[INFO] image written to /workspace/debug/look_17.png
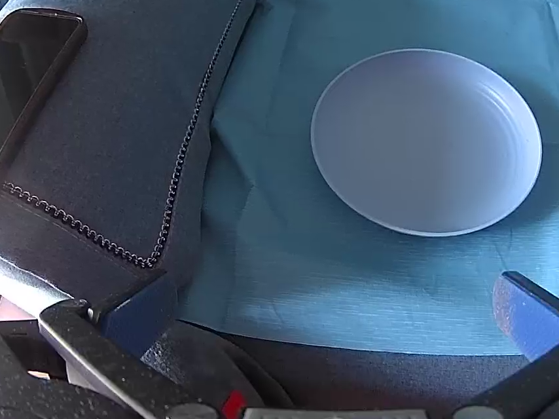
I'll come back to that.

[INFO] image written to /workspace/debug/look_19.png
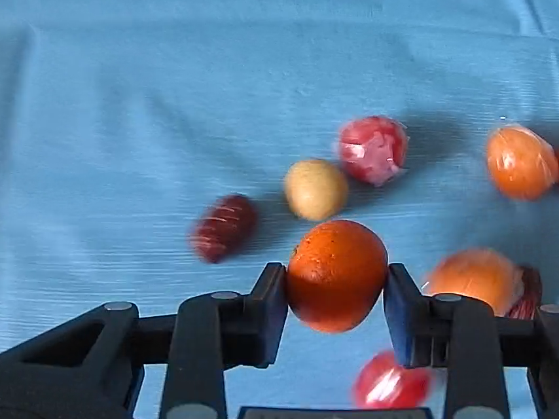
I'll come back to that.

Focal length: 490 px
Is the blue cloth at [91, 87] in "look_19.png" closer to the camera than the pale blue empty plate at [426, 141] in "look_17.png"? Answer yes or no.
yes
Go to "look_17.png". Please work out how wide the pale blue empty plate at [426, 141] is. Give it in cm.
about 19.8 centimetres
